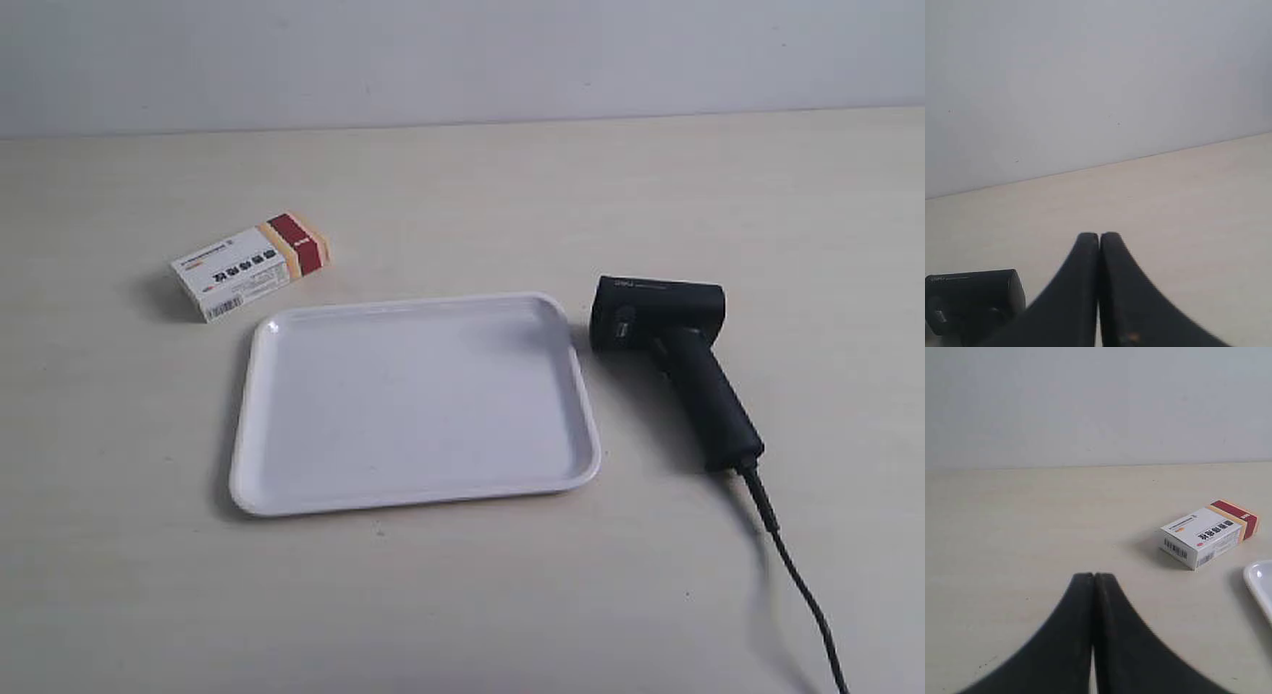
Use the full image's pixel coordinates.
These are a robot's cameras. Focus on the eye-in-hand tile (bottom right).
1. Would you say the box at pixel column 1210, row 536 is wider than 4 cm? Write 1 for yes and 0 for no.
1
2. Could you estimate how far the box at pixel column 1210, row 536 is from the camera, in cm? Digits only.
42.1
